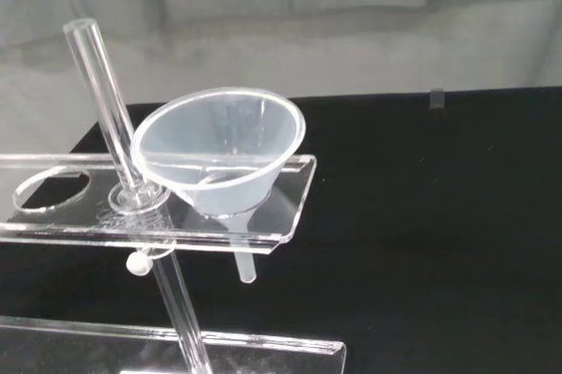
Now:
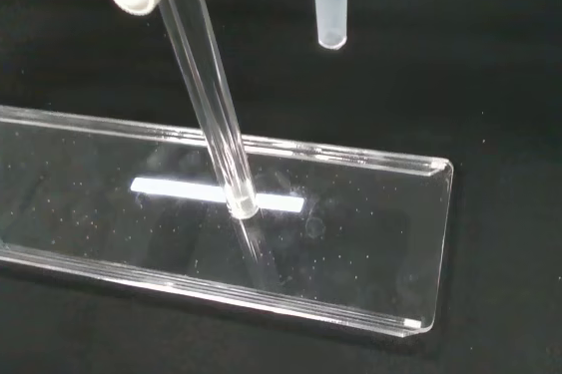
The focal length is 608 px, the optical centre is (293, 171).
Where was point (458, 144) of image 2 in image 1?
[350, 328]
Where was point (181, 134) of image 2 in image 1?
[164, 333]
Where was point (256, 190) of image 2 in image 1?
[213, 372]
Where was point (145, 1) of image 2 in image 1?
[144, 269]
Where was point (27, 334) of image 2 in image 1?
out of view
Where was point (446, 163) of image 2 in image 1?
[342, 344]
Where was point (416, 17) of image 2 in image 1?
[329, 240]
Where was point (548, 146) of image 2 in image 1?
[410, 330]
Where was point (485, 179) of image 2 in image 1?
[368, 355]
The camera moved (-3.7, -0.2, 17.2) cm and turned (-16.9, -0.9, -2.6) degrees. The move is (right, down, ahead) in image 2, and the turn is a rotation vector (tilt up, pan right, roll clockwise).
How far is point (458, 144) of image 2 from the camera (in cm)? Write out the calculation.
Same point in image 1: (350, 328)
Lens distortion: small
Corrected for the turn = (350, 328) rotated by (16.9, 0.9, 2.6) degrees = (355, 148)
Shift in x = 355 - 458 = -103 px
Pixels from centre = 355 - 293 = 62 px
Depth = (focal length · move right - pixels from centre · move ahead) / shift = (608 · (-3.7) - 62 · 17.2) / (-103) = (-2249.6 - 1066.4) / (-103) = -3316 / (-103) = 32.2 cm
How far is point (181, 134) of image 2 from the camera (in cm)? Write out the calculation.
Same point in image 1: (164, 333)
Lens distortion: small
Corrected for the turn = (164, 333) rotated by (16.9, 0.9, 2.6) degrees = (175, 144)
Shift in y = 144 - 134 = 10 px
Pixels from centre = 144 - 171 = -27 px
Depth = (focal length · move down - pixels from centre · move ahead) / shift = (608 · (-0.2) - (-27) · 17.2) / 10 = (-121.6 - (-464.4)) / 10 = 342.8 / 10 = 34.3 cm
